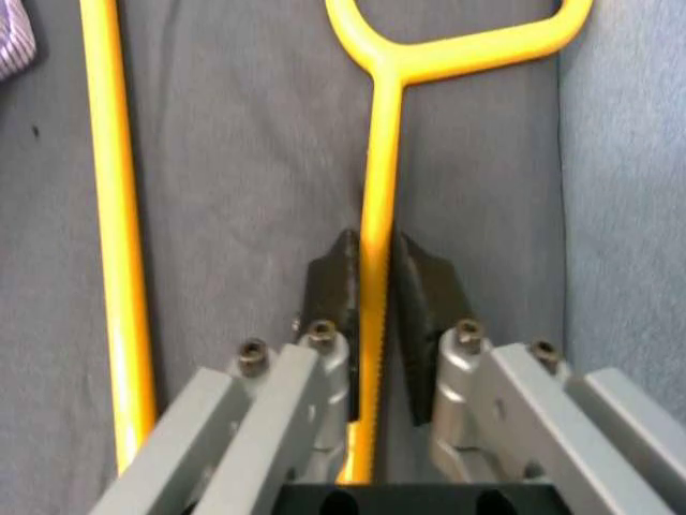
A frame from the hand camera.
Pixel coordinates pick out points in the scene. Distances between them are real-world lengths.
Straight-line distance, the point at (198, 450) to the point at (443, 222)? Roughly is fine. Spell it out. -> five inches
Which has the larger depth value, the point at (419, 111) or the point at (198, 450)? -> the point at (419, 111)
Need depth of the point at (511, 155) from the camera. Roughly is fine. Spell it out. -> six inches
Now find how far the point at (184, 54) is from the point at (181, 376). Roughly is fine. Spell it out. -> four inches
